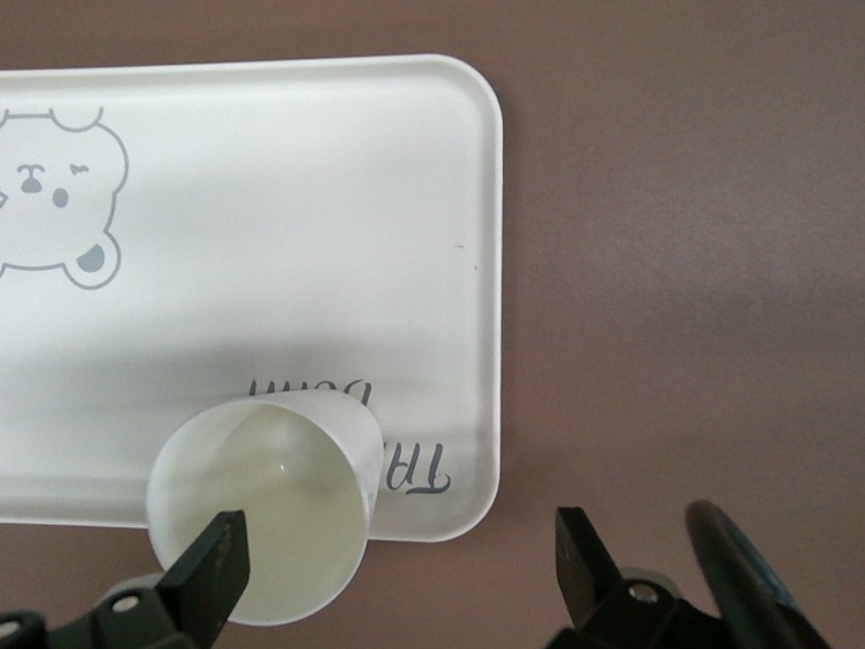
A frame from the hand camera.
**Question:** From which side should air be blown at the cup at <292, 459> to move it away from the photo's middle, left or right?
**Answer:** Right

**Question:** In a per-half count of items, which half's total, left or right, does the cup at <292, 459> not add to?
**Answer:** Right

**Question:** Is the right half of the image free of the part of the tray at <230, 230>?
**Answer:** Yes

